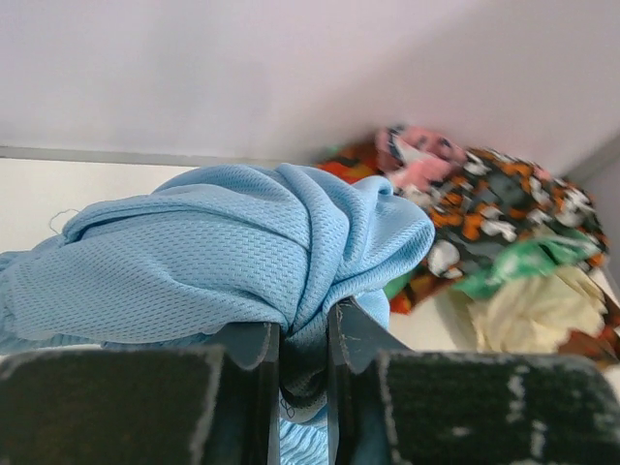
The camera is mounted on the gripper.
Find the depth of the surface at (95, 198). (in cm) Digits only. 56.1
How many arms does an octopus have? An octopus has eight arms.
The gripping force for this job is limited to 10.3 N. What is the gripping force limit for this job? The gripping force limit for this job is 10.3 N.
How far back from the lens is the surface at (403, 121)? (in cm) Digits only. 64.1
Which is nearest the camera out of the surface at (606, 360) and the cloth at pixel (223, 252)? cloth at pixel (223, 252)
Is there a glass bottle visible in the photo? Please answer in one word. No
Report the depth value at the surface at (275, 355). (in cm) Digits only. 7.5
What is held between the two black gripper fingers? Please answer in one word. Cloth
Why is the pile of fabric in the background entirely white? It is multicoloured, not entirely white.
